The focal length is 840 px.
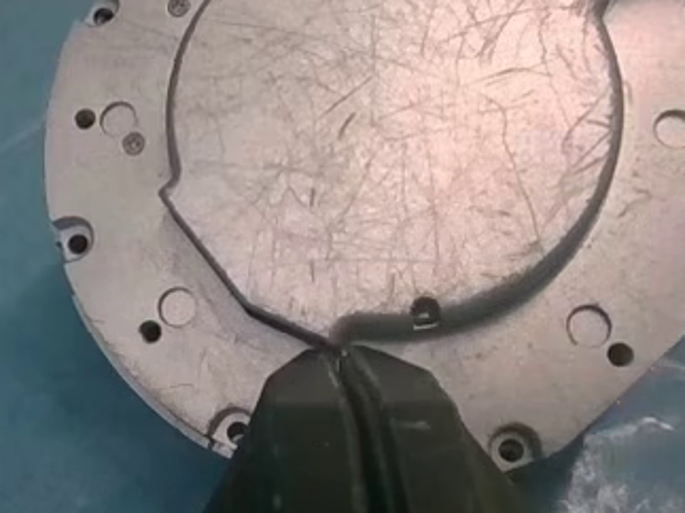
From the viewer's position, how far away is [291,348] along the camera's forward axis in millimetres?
107

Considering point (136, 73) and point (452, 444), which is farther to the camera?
point (136, 73)

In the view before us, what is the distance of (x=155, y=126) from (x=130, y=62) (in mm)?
11

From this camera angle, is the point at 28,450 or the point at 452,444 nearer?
the point at 452,444

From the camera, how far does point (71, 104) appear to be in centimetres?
11.9

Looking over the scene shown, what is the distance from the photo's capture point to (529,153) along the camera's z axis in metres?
0.115

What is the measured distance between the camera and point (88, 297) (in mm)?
110

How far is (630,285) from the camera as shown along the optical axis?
4.35 inches

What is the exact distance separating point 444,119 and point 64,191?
2.10 inches

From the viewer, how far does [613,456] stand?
136mm

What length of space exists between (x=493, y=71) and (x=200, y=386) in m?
0.059

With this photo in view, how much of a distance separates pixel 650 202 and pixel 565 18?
0.029 m

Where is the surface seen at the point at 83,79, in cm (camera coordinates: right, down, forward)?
(-3.8, -2.6, 12.0)

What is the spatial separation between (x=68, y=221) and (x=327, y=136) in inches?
1.49

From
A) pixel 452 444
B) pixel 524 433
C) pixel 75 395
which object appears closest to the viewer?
pixel 452 444

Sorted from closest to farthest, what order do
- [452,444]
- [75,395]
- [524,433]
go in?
[452,444]
[524,433]
[75,395]

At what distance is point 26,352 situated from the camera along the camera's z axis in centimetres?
13.6

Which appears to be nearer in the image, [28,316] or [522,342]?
[522,342]

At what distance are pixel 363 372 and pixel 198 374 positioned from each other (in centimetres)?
2.6

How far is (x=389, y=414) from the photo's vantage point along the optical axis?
0.252 feet

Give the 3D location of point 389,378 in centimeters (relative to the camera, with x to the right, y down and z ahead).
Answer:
(0.5, 1.3, 8.7)

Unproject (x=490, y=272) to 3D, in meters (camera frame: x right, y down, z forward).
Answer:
(0.019, 0.002, 0.109)

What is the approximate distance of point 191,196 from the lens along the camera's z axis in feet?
0.368
